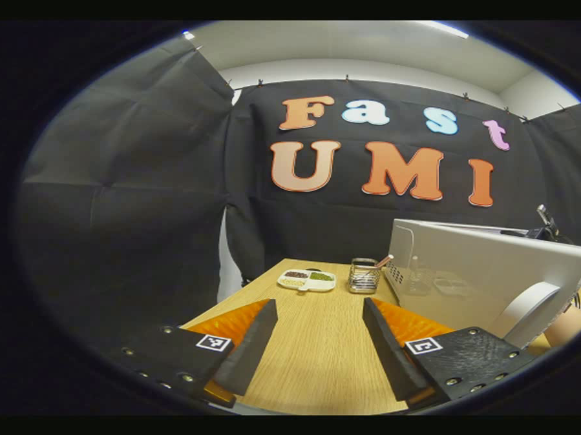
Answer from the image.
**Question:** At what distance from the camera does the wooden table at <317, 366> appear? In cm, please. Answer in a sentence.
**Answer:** The wooden table at <317, 366> has a depth from the camera of 21.8 cm.

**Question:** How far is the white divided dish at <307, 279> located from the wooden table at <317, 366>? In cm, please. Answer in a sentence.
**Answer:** The white divided dish at <307, 279> and the wooden table at <317, 366> sit about 37.7 cm from each other.

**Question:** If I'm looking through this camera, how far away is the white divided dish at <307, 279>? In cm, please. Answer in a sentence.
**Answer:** The camera sees the white divided dish at <307, 279> at a depth of 59.4 cm.

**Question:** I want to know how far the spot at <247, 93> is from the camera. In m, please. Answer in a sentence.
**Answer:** Along the camera's viewing axis, the spot at <247, 93> is 1.045 m out.

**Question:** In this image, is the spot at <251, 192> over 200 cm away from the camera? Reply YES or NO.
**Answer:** NO

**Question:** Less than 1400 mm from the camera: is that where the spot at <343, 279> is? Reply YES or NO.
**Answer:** YES

